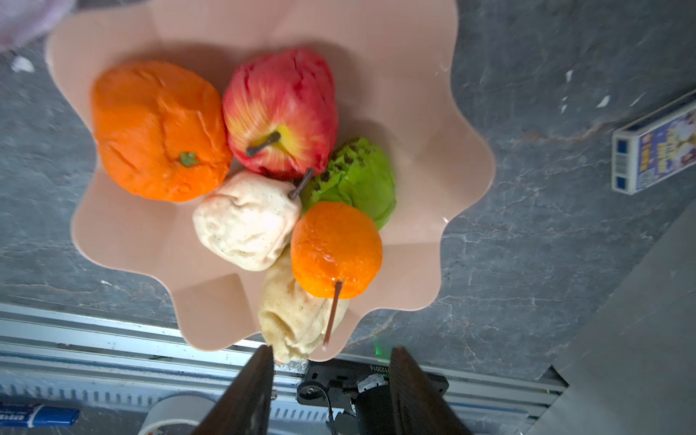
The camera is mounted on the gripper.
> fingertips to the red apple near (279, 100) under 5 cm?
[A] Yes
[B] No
[B]
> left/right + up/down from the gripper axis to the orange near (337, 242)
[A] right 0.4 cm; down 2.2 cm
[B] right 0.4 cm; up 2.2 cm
[B]
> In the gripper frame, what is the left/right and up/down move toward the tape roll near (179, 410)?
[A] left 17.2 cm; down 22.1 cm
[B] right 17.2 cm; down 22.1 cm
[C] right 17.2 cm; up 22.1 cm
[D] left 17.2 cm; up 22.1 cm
[A]
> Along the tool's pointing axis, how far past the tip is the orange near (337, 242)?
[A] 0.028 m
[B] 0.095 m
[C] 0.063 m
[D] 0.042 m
[D]
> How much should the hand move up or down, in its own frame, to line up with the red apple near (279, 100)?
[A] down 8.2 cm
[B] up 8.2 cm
[B]
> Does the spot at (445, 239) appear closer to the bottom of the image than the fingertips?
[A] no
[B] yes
[A]
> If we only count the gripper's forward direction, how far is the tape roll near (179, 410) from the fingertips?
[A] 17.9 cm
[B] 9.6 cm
[B]
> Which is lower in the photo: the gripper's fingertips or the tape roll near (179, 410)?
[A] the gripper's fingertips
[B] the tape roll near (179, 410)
[B]
